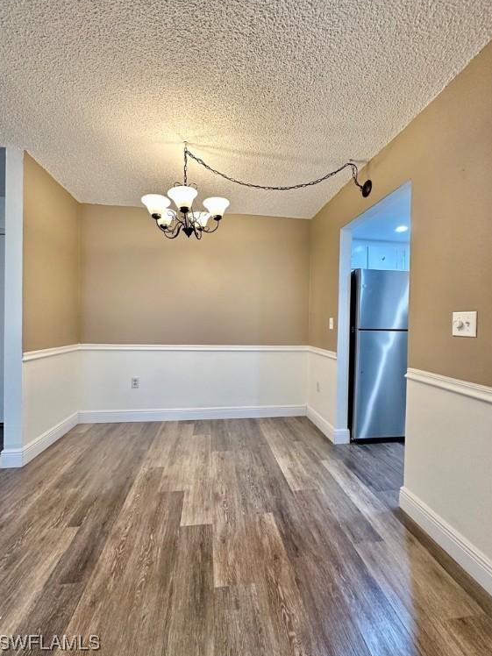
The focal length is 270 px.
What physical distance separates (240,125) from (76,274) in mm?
2374

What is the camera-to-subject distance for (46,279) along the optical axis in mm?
2450

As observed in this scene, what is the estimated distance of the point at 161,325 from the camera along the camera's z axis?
3202 mm

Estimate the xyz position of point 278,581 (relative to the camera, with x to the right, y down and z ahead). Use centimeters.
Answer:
(15, 114, 122)

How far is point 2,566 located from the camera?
1.27m

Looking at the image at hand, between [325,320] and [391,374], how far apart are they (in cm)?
84

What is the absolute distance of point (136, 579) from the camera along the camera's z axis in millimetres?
1224

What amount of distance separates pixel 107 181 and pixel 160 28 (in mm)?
1678

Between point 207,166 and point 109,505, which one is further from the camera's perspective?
point 207,166

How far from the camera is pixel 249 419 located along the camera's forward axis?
325 centimetres

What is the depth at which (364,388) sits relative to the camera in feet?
8.79

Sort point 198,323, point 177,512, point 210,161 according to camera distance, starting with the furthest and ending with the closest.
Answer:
point 198,323
point 210,161
point 177,512

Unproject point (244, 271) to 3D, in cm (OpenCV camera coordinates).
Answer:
(-2, -70, 329)

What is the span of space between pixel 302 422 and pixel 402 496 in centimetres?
151

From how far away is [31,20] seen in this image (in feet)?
3.82

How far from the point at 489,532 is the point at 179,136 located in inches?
110

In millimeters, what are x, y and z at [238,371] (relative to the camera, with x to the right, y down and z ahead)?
(-85, 532, 3308)

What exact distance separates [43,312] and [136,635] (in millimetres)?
2374

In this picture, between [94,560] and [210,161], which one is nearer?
[94,560]

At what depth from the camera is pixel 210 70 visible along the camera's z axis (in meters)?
1.37

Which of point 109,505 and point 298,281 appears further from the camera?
point 298,281

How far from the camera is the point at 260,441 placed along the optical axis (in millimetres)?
2663

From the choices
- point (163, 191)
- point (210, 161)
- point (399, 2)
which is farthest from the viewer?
point (163, 191)
